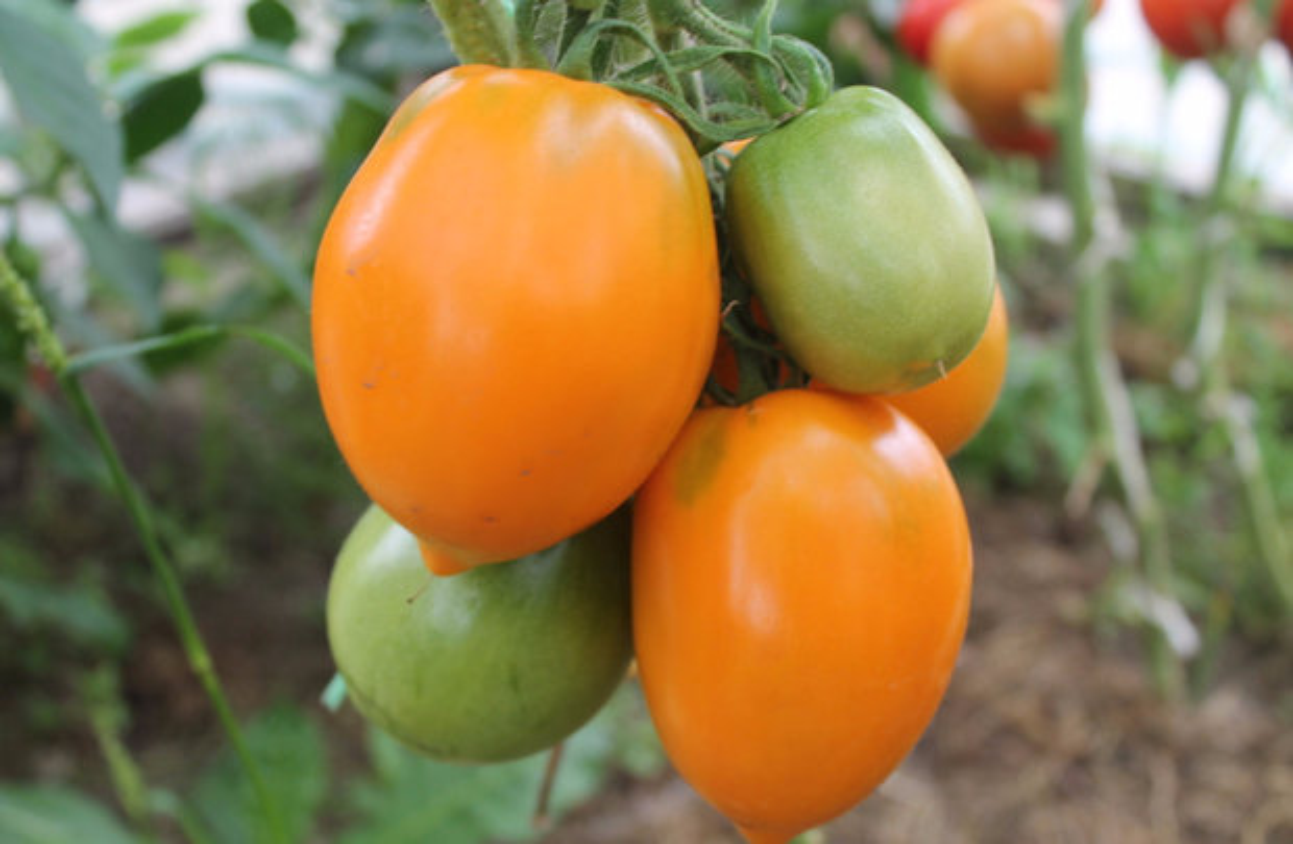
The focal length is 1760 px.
[request] What would you say the width of the ripening tomato at 514,309 is, in inches?
[reply] 2.8 inches
[request] Any idea how wide the green tomato at 862,242 is, in inches?
[reply] 1.7 inches
[request] Depth estimate for the ripening tomato at 514,309, please. I need it in inches.
[reply] 11.9 inches
